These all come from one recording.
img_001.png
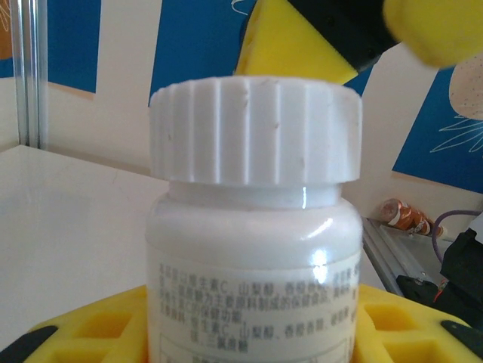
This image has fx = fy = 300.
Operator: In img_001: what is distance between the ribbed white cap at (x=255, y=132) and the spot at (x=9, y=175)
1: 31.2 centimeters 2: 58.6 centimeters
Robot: 2
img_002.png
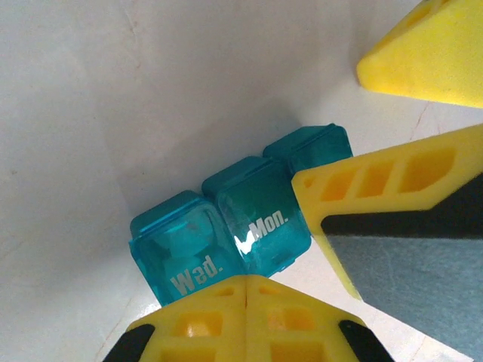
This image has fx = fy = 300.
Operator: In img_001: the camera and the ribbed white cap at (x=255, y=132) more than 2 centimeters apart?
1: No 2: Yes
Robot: 2
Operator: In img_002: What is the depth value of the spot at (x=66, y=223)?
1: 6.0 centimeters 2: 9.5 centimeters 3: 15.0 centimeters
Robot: 2
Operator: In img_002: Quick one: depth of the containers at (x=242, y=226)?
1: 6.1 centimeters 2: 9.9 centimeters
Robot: 2
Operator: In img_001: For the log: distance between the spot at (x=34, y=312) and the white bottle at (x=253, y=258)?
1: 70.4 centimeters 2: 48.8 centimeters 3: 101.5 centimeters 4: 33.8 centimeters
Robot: 4
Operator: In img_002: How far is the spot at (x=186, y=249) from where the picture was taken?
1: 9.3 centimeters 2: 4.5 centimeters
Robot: 1
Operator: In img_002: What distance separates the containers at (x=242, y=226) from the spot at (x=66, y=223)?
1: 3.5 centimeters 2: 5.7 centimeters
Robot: 2
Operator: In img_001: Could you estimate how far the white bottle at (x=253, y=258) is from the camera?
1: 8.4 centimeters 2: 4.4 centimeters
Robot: 2
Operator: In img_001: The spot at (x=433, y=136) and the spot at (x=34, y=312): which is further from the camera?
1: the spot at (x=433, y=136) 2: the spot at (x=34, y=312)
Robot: 1
